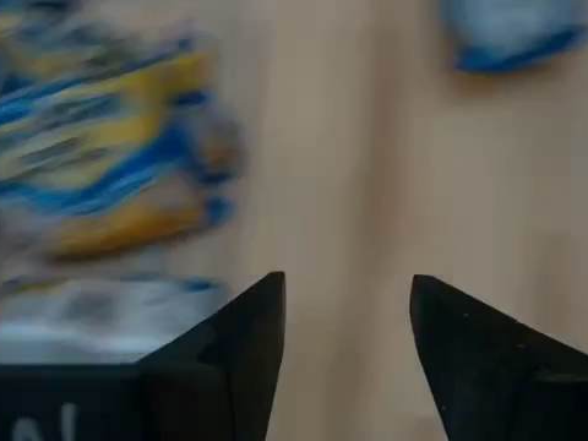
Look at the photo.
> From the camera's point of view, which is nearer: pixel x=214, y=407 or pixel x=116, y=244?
pixel x=214, y=407
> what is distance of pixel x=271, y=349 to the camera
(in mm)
83
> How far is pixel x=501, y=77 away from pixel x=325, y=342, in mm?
252
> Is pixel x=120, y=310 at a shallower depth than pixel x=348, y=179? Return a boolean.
true
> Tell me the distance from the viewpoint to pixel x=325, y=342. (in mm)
258
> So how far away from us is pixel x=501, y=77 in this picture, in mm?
312
